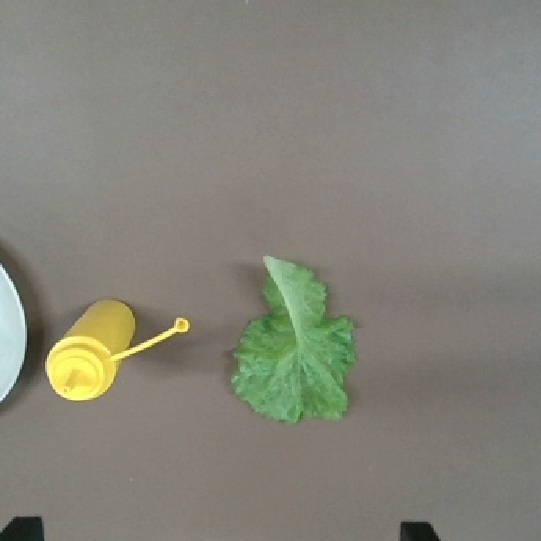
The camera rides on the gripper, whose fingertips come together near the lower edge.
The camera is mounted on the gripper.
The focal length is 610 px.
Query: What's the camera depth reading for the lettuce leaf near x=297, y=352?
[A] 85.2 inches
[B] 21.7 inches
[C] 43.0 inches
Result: B
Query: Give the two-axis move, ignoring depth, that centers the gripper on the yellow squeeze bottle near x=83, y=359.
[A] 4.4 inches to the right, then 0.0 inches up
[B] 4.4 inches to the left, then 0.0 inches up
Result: B
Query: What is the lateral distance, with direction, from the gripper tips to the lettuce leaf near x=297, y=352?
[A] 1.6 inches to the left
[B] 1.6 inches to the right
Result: B
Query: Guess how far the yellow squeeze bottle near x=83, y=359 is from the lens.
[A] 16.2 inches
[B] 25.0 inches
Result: A
